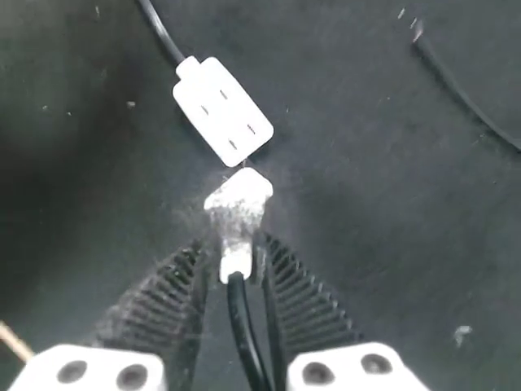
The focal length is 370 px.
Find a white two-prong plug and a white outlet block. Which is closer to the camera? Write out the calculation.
White two-prong plug: pixel (238, 208), depth ≈ 11.5 cm
White outlet block: pixel (221, 110), depth ≈ 18.7 cm
Compare the depths: 11.5 < 18.7
Closer: white two-prong plug
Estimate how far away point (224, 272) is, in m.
0.119
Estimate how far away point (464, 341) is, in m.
0.233
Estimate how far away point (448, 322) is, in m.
0.230
